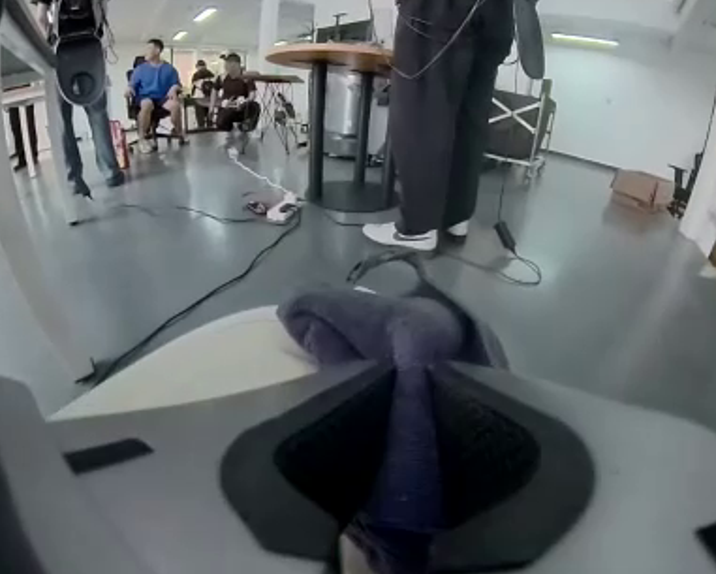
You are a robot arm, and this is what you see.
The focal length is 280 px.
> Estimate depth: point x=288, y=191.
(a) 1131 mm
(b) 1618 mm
(b)
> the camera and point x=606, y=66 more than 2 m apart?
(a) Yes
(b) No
(a)
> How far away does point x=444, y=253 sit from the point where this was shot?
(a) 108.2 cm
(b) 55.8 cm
(a)
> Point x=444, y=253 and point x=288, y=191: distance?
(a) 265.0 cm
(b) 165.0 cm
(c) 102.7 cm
(c)
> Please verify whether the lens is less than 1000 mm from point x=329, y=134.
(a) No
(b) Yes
(a)
